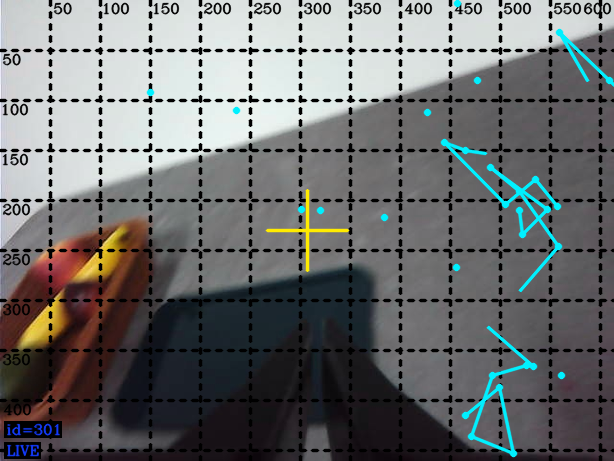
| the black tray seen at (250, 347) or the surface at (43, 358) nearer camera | The black tray seen at (250, 347) |
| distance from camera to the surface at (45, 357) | 51 centimetres |
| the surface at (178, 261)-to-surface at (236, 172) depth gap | 13 centimetres |
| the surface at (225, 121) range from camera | 80 centimetres |
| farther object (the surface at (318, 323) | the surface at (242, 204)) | The surface at (242, 204) |
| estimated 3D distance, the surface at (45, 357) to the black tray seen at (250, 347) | 26 centimetres |
